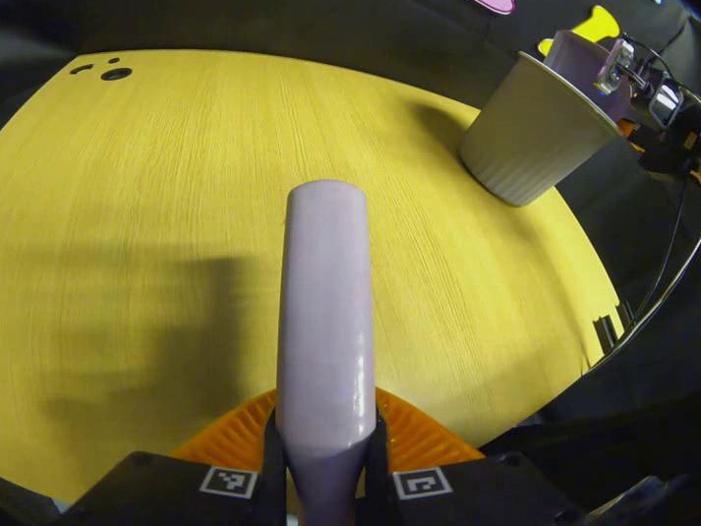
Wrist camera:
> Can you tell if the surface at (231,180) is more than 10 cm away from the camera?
Yes.
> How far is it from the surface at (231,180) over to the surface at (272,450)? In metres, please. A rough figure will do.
Estimated: 0.23 m.
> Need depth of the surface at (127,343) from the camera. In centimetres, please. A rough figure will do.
Around 15 cm.
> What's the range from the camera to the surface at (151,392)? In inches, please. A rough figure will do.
Approximately 6 in.
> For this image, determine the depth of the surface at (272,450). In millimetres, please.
Maybe 86 mm.
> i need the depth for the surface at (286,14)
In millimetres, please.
Roughly 338 mm from the viewpoint.
